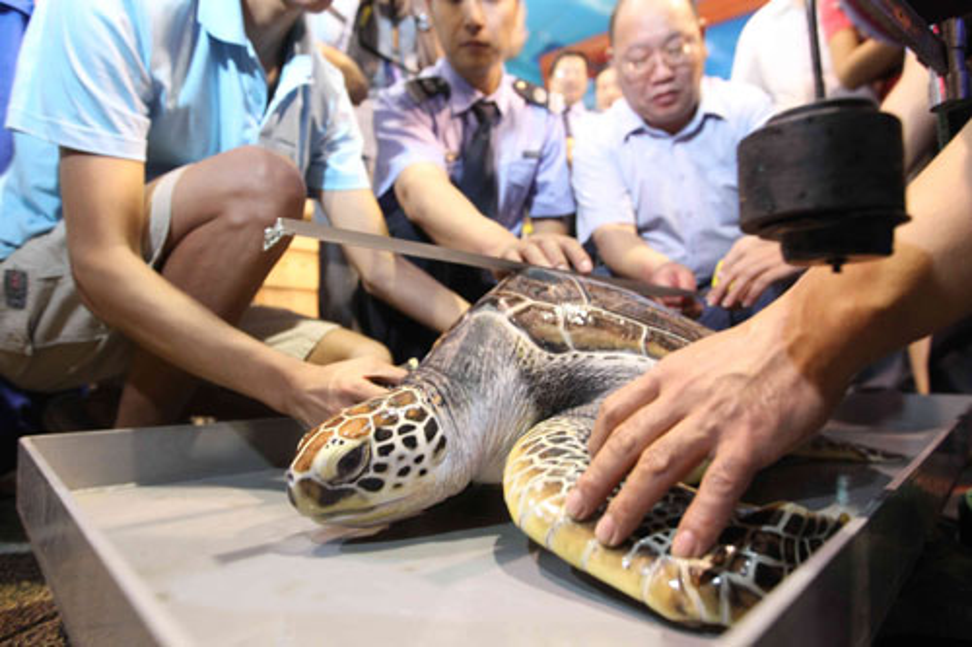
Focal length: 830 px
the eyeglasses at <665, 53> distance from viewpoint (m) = 1.38
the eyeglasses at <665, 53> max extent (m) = 0.13
